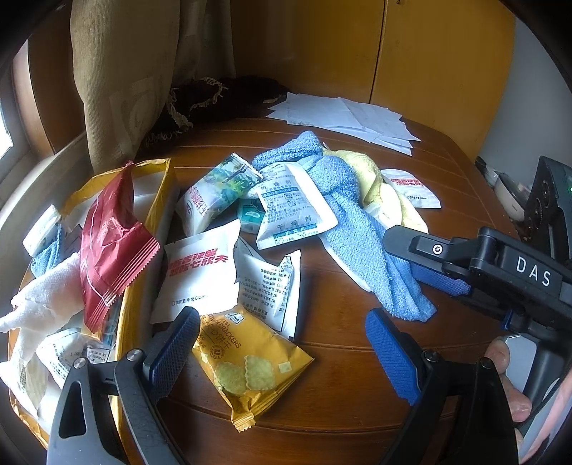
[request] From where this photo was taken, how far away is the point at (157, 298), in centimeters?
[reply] 14.6cm
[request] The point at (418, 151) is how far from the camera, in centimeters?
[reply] 35.1cm
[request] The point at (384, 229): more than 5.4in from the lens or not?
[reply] Yep
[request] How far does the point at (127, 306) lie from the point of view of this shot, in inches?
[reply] 4.0in
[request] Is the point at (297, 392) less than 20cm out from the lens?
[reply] Yep
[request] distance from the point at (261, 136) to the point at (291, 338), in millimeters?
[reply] 310mm
